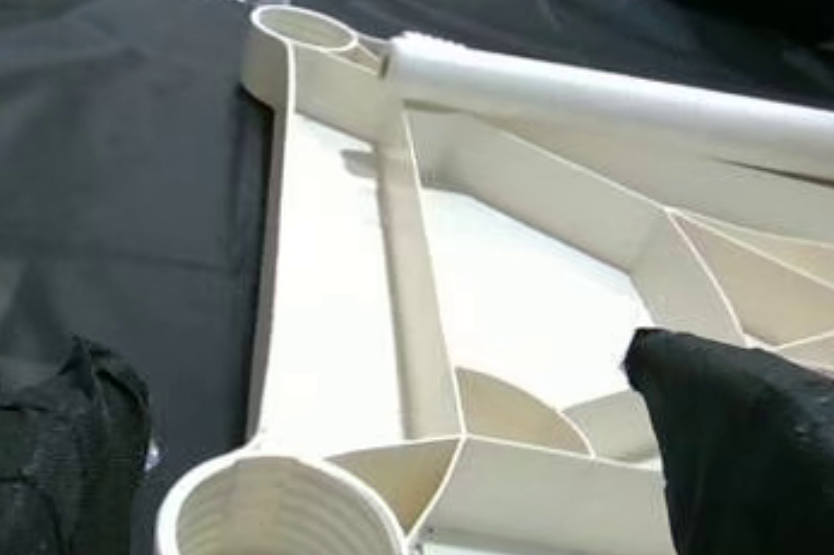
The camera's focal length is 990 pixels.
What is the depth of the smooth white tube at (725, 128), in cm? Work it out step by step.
Physical size ~ 2.8 cm
Opposite edges: (721, 156), (731, 95)
Apparent size = sqrt((731 - 721)**2 + (156 - 95)**2) = 62 px
Depth = focal length * physical size / apparent size = 990 * 2.8 / 62 = 44.7 cm
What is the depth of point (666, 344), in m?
0.104
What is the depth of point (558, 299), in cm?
37.9
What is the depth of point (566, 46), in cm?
69.5
